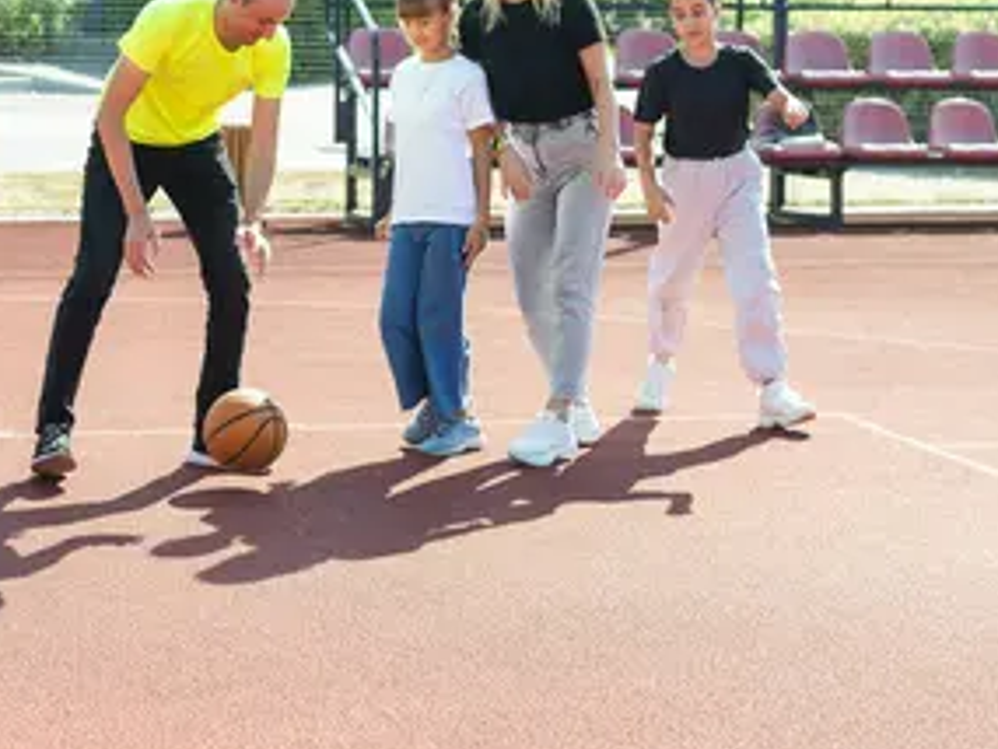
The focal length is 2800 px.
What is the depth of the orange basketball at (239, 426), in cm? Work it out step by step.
Edge pixels: (201, 432), (289, 432)
Real span ≈ 26.9 cm
Apparent span = 289 − 201 = 88 px
Depth = focal length × real span ÷ apparent span = 2800 × 26.9 ÷ 88 = 855.9 cm
